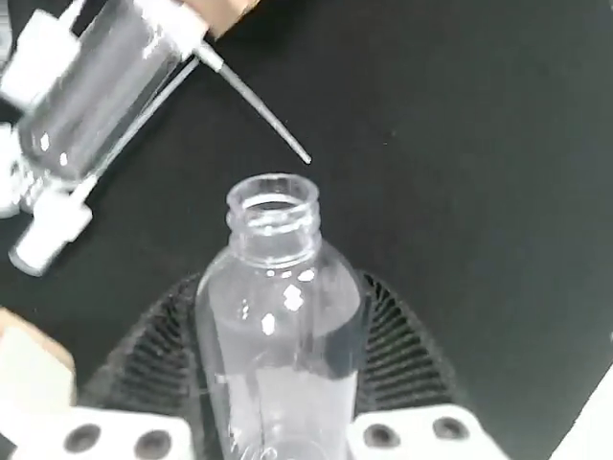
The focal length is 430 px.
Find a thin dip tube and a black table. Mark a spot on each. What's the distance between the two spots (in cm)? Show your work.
Thin dip tube: pixel (260, 108), depth ≈ 28.1 cm
Black table: pixel (459, 143), depth ≈ 35.6 cm
Offset across the image ≈ 15.6 cm
Depth offset = 35.6 - 28.1 = 7.5 cm
Distance = √(offset across the image² + depth offset²) = √(15.6² + 7.5²) = 17.3 cm
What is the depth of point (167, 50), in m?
0.24
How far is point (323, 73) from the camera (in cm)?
29.9
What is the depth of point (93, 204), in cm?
24.9
